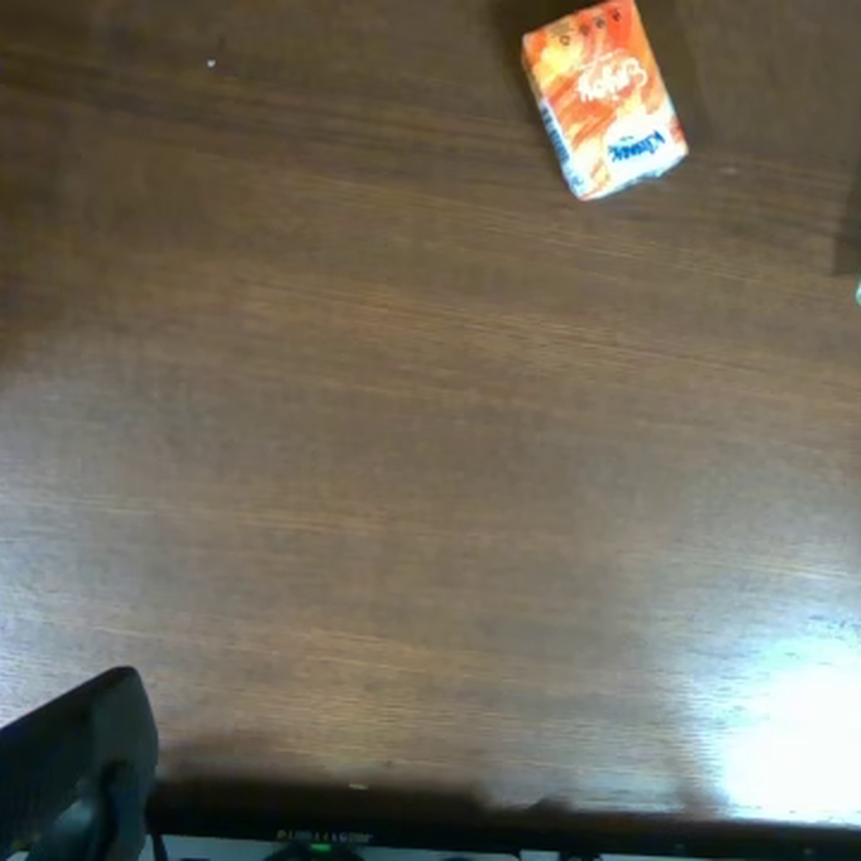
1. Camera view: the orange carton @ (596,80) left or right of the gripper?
right
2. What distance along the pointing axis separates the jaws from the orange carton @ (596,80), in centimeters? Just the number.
30.4
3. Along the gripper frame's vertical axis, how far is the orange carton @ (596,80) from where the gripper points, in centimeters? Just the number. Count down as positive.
-6.1
